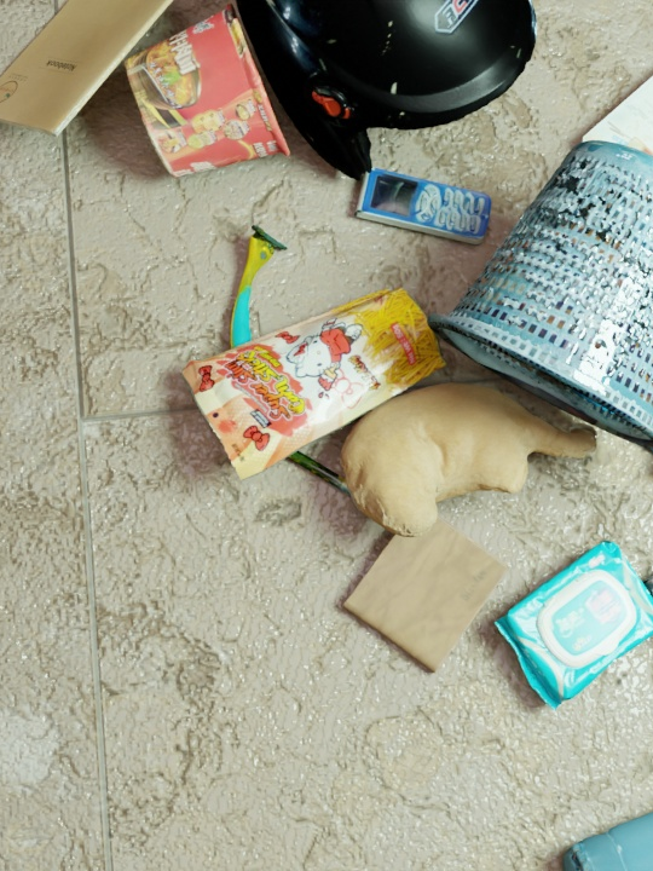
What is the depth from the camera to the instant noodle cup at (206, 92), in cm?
99.8
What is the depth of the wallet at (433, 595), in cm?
96.6
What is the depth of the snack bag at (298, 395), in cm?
96.7
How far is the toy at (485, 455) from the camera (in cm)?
96.7
